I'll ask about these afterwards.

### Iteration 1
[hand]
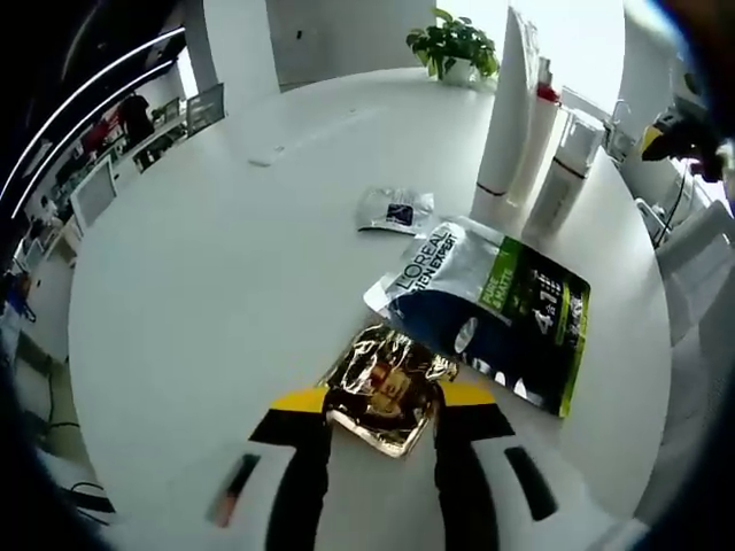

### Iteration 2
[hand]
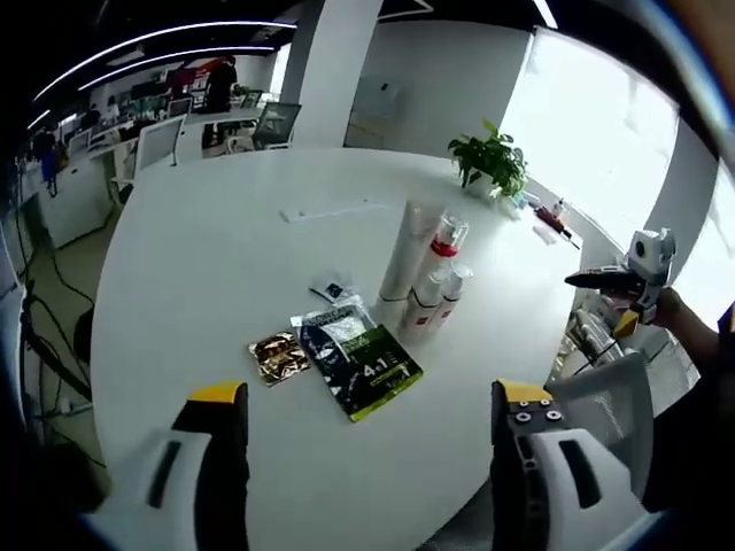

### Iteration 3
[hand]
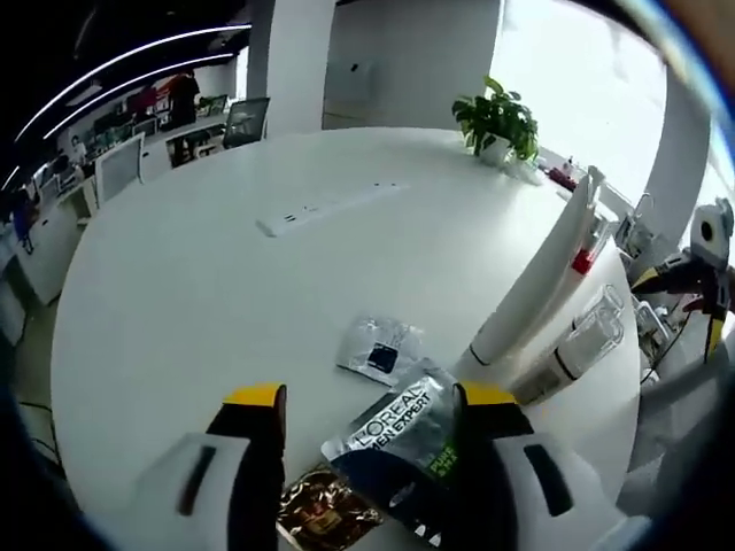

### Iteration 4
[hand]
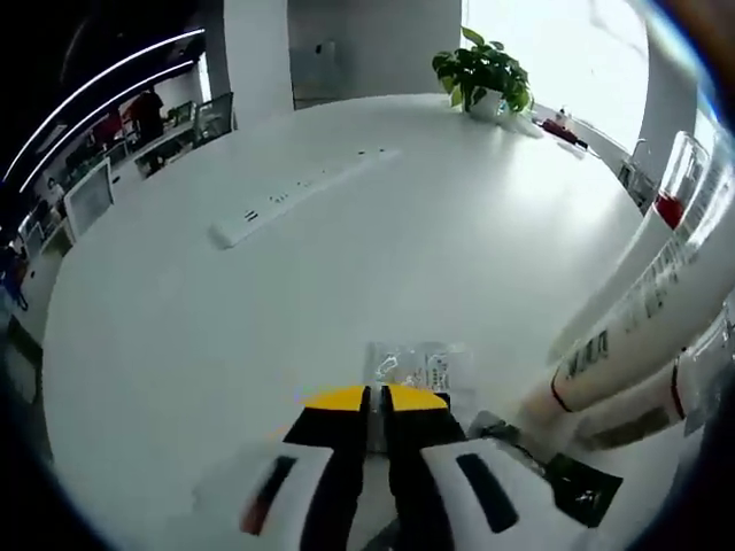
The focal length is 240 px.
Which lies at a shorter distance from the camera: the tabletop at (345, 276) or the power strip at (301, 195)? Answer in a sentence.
Of the tabletop at (345, 276) and the power strip at (301, 195), the camera is closer to the tabletop.
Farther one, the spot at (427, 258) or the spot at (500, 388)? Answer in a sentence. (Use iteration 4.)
Of the spot at (427, 258) and the spot at (500, 388), the more remote from the camera is the spot at (427, 258).
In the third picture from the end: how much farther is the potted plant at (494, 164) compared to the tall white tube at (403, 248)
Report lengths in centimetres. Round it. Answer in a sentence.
Along the optical axis, the potted plant at (494, 164) is offset behind the tall white tube at (403, 248) by 56 cm.
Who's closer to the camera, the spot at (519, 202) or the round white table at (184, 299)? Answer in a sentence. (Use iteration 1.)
Depth-wise, of the spot at (519, 202) and the round white table at (184, 299), the nearer is the round white table at (184, 299).
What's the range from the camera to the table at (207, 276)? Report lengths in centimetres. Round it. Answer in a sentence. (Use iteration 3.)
The estimated depth of the table at (207, 276) from the camera is 24 cm.
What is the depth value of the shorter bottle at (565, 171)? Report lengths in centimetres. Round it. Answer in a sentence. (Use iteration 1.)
The range from the camera to the shorter bottle at (565, 171) is 11 cm.
